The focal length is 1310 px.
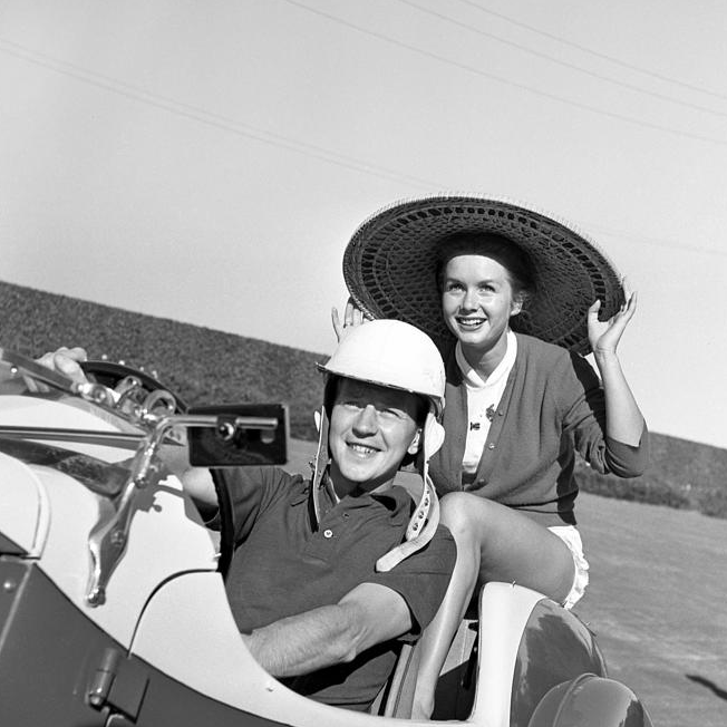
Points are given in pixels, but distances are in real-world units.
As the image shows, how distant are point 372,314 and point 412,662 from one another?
176 centimetres

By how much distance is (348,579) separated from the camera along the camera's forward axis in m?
2.44

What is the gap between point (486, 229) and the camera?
3.76 metres

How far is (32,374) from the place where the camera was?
202 cm

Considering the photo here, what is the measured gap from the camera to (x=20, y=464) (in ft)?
5.52

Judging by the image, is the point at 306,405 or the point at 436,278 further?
the point at 306,405

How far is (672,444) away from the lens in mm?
26115

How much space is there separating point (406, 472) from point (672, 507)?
20.5 metres

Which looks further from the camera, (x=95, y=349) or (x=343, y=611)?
(x=95, y=349)

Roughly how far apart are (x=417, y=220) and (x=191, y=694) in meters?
2.18

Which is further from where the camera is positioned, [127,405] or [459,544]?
[459,544]

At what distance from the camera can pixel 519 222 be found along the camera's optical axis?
3.64m

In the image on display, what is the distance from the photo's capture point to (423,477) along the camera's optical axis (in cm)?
276

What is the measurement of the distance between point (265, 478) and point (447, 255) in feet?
4.53

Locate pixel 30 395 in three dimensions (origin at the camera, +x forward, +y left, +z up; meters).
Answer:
(2.06, 0.52, -0.05)

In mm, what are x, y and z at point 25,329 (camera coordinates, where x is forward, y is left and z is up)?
(13464, 3459, 346)

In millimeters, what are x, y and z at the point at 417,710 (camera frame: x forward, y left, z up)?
(2486, -104, -666)

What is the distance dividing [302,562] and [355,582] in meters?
0.12

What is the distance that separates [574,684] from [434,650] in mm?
396

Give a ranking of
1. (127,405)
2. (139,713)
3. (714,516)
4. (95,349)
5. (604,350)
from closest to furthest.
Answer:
(139,713) < (127,405) < (604,350) < (95,349) < (714,516)

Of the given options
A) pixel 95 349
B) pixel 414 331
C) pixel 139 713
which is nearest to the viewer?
pixel 139 713

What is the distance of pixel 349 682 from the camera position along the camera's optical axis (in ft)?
7.97

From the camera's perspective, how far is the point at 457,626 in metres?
2.76
